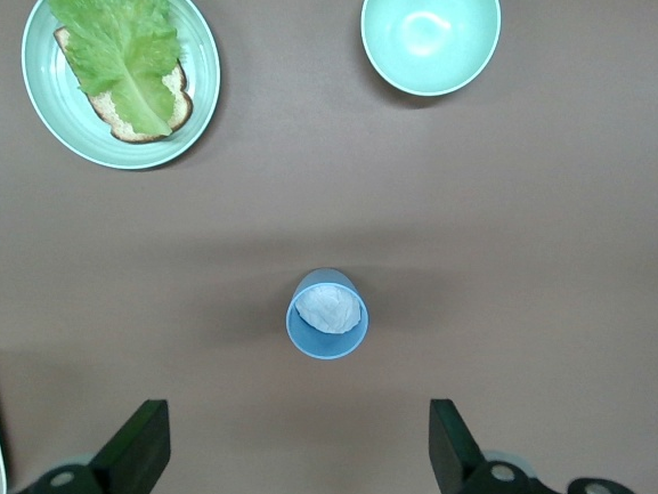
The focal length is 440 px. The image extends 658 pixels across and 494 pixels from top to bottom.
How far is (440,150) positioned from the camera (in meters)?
0.502

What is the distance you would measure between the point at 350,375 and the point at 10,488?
46.4 cm

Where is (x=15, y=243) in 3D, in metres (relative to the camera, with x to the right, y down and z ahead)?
(-0.364, -0.004, 0.508)

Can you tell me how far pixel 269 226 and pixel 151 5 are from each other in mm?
256

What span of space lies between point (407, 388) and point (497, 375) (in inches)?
4.56

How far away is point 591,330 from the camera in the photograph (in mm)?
553

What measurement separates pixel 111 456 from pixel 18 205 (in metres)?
0.496

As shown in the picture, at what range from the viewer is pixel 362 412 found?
565mm

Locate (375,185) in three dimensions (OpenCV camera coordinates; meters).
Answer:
(0.054, -0.071, 0.508)

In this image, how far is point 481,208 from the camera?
0.517m

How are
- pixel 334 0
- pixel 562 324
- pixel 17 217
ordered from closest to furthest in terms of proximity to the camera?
pixel 334 0
pixel 17 217
pixel 562 324

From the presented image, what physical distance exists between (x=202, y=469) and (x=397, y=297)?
33.9 cm

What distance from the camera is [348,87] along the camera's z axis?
486 millimetres

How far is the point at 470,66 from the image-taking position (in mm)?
444

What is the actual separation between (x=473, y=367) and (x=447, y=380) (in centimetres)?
3.7

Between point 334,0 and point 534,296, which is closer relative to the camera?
point 334,0

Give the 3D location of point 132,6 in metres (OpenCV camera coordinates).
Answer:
(-0.195, -0.239, 0.433)

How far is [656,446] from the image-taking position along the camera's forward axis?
0.589 metres

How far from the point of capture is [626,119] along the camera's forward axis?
50.1 centimetres

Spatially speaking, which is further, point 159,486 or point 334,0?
point 159,486

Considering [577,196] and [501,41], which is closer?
[501,41]

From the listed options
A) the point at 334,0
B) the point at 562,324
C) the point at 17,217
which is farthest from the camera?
the point at 562,324

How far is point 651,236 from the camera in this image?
530 millimetres
